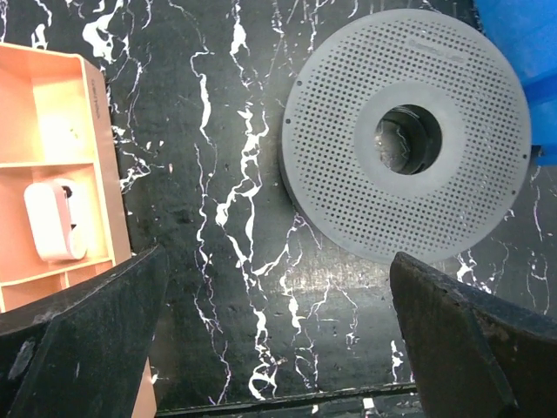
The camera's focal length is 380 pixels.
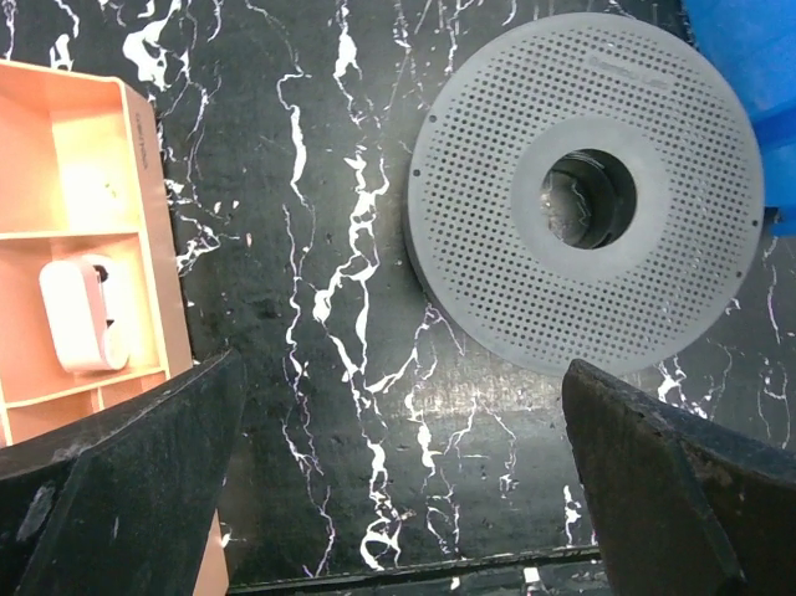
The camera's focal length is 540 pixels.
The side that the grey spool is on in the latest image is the right.
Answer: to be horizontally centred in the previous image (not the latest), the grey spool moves left.
